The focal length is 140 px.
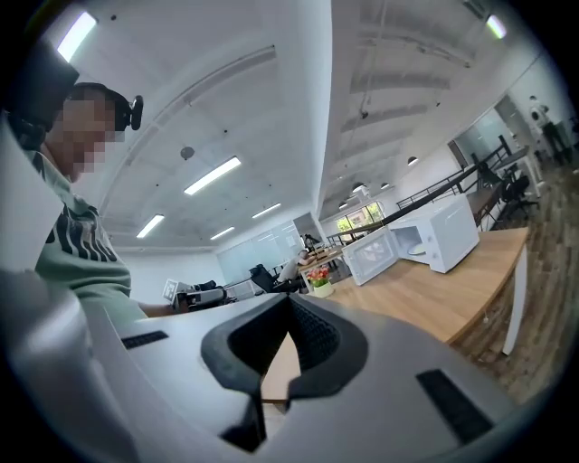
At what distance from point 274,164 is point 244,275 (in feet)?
15.922

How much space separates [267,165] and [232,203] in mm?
2269

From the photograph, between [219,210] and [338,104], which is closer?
[338,104]

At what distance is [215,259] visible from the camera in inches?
250.88

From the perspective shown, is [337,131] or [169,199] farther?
[169,199]

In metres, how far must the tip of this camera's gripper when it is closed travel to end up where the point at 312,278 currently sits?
0.784

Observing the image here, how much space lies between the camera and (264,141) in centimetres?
288.3

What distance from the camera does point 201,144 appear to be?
2201 mm

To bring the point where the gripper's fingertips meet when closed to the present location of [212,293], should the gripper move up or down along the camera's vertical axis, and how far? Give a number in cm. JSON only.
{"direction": "down", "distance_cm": 11.2}

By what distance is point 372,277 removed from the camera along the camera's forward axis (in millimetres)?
737

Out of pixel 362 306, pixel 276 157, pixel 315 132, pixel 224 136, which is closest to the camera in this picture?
pixel 362 306

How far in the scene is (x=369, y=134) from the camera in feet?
12.280

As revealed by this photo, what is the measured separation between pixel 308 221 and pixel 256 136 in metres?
4.073

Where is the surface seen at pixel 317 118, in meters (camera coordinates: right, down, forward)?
(0.314, -1.329, 1.386)

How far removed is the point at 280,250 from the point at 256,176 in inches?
128.38

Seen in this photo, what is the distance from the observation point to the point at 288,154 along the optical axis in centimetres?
363.1

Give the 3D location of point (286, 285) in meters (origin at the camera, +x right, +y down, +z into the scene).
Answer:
(-0.085, 1.009, 2.309)

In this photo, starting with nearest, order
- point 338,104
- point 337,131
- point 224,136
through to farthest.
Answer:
point 338,104
point 337,131
point 224,136

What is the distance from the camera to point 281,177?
15.526ft

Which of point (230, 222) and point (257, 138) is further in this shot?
point (230, 222)

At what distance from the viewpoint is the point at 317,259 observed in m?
2.354

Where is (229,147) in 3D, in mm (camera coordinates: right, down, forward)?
(-1374, -1792, 2636)

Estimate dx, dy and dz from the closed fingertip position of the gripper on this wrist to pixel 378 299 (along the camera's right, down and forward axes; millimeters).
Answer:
(402, 270, 409)

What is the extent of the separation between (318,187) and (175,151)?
10.577 ft

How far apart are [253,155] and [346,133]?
280.2 cm

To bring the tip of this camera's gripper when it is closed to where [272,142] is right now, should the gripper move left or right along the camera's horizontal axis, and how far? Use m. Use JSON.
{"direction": "left", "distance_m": 0.441}

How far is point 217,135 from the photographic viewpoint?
2.200 meters
